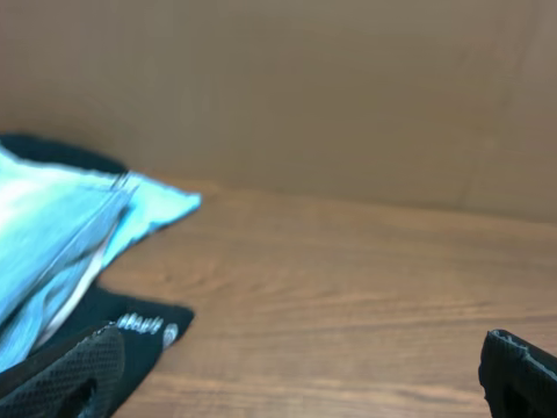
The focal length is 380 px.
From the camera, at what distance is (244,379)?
29.8 cm

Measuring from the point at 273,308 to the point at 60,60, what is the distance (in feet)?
1.454

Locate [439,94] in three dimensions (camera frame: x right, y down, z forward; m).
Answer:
(0.245, -0.175, 0.559)

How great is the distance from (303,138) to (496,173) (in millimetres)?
347

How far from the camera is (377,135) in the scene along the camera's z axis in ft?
1.931

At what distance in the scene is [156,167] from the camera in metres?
0.613

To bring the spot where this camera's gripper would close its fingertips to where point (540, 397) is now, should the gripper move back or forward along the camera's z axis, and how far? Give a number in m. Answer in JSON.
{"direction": "back", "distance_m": 0.026}

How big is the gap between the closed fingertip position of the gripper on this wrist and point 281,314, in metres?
0.283

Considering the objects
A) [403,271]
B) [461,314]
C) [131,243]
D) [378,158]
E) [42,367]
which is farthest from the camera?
[378,158]

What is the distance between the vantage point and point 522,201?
663mm

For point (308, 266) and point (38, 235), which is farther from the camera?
point (308, 266)

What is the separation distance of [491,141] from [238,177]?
423 mm

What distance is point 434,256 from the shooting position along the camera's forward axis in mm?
508

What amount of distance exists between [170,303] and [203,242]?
115 mm

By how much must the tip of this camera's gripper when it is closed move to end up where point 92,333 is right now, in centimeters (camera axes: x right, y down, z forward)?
(-4.7, -0.6, -0.8)

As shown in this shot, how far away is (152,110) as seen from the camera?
0.565 metres

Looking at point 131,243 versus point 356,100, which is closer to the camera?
point 131,243

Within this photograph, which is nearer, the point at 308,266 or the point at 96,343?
the point at 96,343

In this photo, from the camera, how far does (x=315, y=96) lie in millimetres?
556

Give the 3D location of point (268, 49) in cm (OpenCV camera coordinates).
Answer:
(-1.3, -22.0, 52.1)

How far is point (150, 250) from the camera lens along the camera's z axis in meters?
0.435

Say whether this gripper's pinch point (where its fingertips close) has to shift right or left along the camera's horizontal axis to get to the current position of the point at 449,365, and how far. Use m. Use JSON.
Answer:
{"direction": "right", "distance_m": 0.152}

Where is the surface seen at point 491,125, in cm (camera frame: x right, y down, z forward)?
(34.6, -13.5, 58.8)

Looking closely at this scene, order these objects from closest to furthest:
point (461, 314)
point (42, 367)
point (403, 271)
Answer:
point (42, 367), point (461, 314), point (403, 271)

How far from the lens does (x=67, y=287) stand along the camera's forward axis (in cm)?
30.8

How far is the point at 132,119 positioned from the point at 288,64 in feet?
0.796

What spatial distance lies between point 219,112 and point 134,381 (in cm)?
39.4
